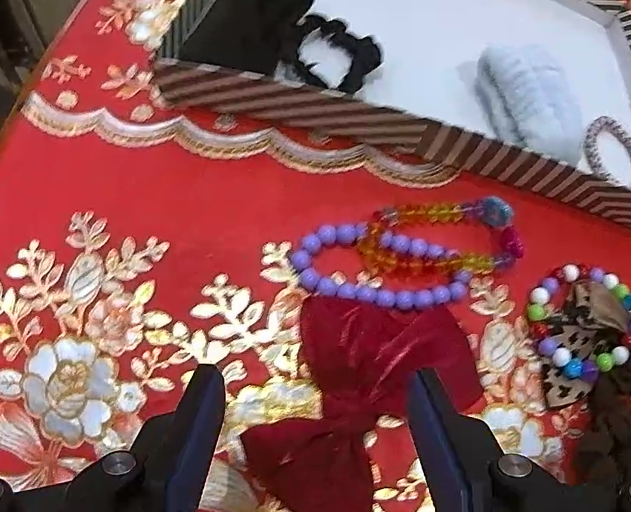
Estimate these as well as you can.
What's the extra depth of the surface at (x=458, y=77) beyond the surface at (x=576, y=190)? -> 4.4 centimeters.
Depth estimate for the surface at (x=505, y=364), please. -> 20.8 centimeters.
Find the real distance, not the image one, between the surface at (x=505, y=364) and the surface at (x=350, y=170). -> 12.8 centimeters.
Kindly provide the distance between the surface at (x=320, y=214) and the surface at (x=563, y=339). -> 14.2 centimeters.
Calculate the distance from the surface at (x=576, y=190) to the surface at (x=455, y=288). -> 9.7 centimeters.
What's the camera depth reading for the surface at (x=320, y=214)? -> 22.8 centimeters.
